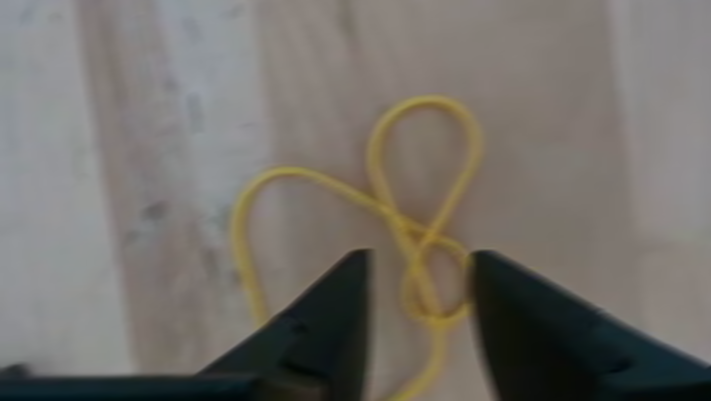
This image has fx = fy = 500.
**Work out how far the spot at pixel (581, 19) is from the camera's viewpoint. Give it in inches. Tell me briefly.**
It's roughly 5 inches from the lens.

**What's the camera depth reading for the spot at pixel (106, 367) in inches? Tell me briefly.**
5 inches.

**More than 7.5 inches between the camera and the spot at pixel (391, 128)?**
No.

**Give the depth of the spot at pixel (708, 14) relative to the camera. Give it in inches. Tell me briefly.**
The camera is 5 inches from the spot at pixel (708, 14).

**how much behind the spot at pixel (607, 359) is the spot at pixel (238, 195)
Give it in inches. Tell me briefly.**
Just about 3 inches.

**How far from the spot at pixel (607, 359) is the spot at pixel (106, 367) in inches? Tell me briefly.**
Best guess: 5 inches.

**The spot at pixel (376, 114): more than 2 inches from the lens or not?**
Yes.

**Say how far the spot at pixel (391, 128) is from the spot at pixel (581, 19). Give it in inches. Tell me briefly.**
Around 2 inches.

